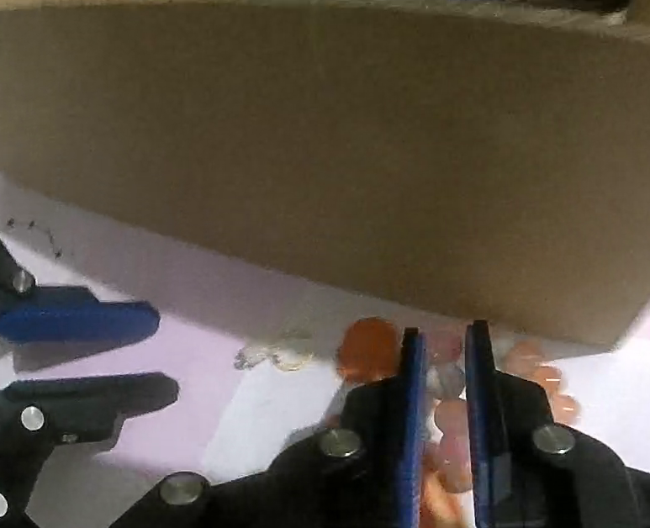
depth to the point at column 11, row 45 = 4.6 inches
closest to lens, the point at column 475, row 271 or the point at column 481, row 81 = the point at column 481, row 81
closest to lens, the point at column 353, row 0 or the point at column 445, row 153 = the point at column 353, row 0
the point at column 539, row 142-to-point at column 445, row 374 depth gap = 2.5 inches
